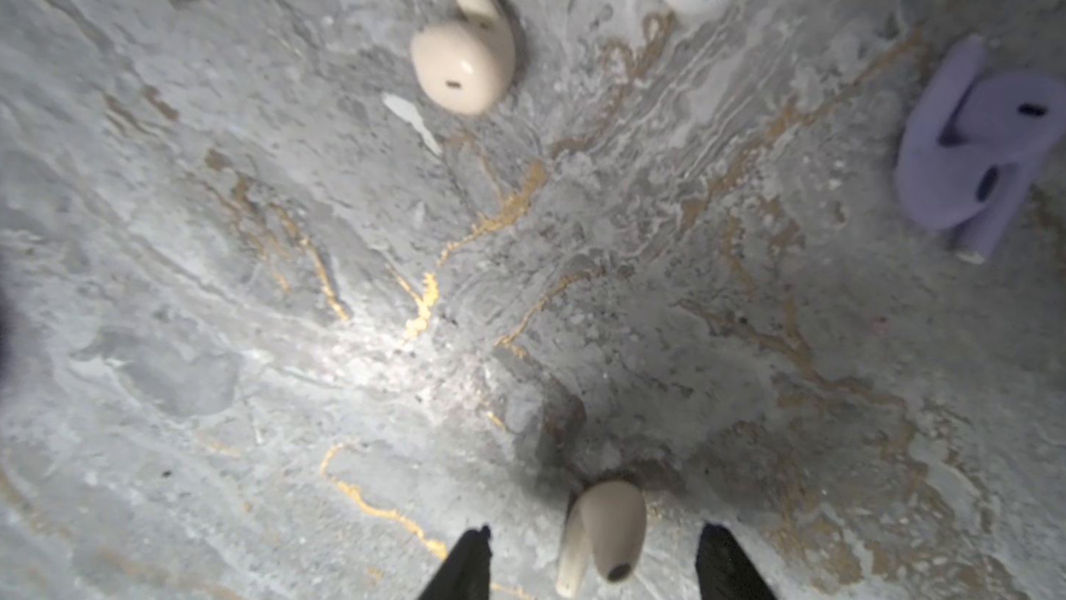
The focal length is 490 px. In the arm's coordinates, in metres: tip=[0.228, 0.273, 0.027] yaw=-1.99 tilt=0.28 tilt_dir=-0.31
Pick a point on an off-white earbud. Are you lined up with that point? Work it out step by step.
Off-white earbud: pixel (606, 524)
Going straight down, the gripper lands at: (590, 529)
Error right in the picture ~ 0.003 m
Error up in the picture ~ 0.000 m
Picture right, in the arm's axes = (cos(yaw), sin(yaw)) = (cos(-1.99), sin(-1.99)) = (-0.407, -0.913)
Picture up, in the arm's axes = (-sin(yaw), cos(yaw)) = (0.913, -0.407)
Move = error right * picture right + error up * picture up = 0.003 * (-0.407, -0.913) + 0.000 * (0.913, -0.407) = (-0.001, -0.003) m
Goal = tip + move = (0.228, 0.273) + (-0.001, -0.003) = (0.227, 0.270) m
Length of the move = sqrt((-0.001)**2 + (-0.003)**2) = 0.003 m
Lined up (within 0.02 m)? 0.003 < 0.02, so yes
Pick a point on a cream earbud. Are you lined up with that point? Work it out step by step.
Cream earbud: pixel (462, 60)
Going straight down, the gripper lands at: (590, 529)
Error right in the picture ~ -0.022 m
Error up in the picture ~ 0.086 m
Picture right, in the arm's axes = (cos(yaw), sin(yaw)) = (cos(-1.99), sin(-1.99)) = (-0.407, -0.913)
Picture up, in the arm's axes = (-sin(yaw), cos(yaw)) = (0.913, -0.407)
Move = error right * picture right + error up * picture up = -0.022 * (-0.407, -0.913) + 0.086 * (0.913, -0.407) = (0.087, -0.015) m
Goal = tip + move = (0.228, 0.273) + (0.087, -0.015) = (0.315, 0.258) m
Length of the move = sqrt(0.087**2 + (-0.015)**2) = 0.088 m
Lined up (within 0.02 m)? 0.088 >= 0.02, so no
